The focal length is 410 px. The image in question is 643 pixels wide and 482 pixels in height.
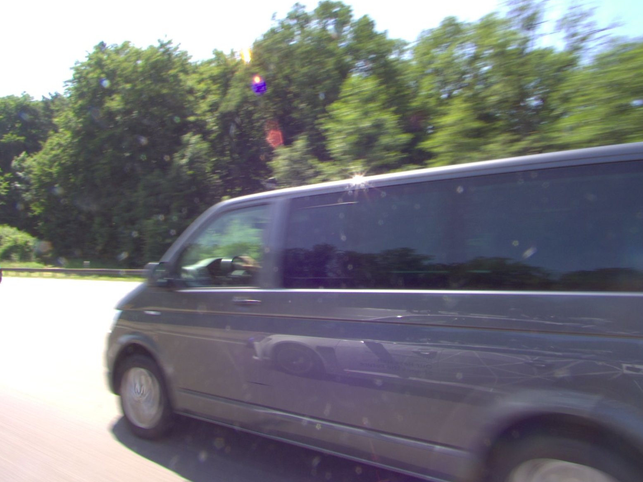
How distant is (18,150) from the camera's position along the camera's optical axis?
6299cm

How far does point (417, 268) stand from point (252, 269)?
0.95 metres

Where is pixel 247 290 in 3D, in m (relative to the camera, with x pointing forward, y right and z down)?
(2.46, -0.45, 0.29)

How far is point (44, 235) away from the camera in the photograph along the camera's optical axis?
59.9 meters

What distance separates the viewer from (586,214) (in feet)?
5.95

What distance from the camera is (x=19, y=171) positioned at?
58.6 meters

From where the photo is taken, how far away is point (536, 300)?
6.06 ft

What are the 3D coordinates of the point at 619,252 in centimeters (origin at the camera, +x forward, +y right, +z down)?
(168, 120, 5)

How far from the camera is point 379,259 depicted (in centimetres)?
225

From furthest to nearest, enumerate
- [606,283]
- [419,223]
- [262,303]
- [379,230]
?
[262,303] → [379,230] → [419,223] → [606,283]

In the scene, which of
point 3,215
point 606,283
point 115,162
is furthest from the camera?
point 3,215

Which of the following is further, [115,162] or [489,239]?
[115,162]

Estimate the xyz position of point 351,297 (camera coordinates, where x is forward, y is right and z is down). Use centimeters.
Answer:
(230, 17, 31)

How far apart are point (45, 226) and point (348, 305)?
62.8 m

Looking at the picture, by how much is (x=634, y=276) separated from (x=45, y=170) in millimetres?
64690

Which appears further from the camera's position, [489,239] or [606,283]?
[489,239]

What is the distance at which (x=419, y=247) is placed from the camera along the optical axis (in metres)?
2.21

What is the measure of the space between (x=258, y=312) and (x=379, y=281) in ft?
2.95

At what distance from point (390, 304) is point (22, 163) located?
7358 centimetres

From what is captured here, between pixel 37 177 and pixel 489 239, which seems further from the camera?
pixel 37 177

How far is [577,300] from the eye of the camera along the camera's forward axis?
1.78 metres

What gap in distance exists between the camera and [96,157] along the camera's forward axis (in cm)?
4781

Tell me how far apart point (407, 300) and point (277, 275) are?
0.95 meters
